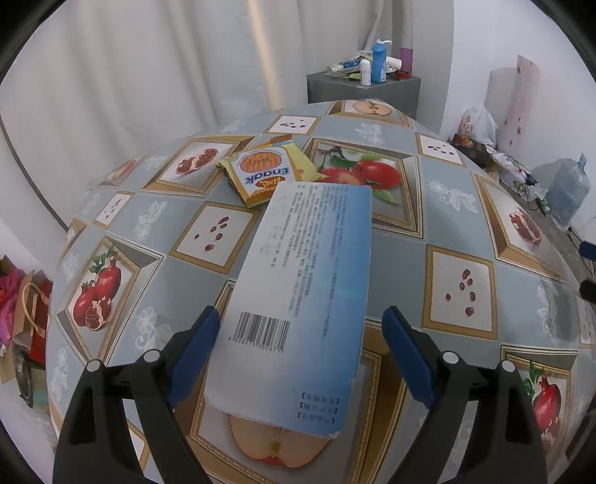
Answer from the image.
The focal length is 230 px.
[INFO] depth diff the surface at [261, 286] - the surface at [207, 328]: 2.2 cm
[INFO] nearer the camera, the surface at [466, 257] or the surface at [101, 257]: the surface at [466, 257]
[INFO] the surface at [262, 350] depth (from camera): 10.1 cm
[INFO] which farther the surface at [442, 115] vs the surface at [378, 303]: the surface at [442, 115]
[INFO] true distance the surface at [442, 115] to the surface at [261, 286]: 134.3 cm
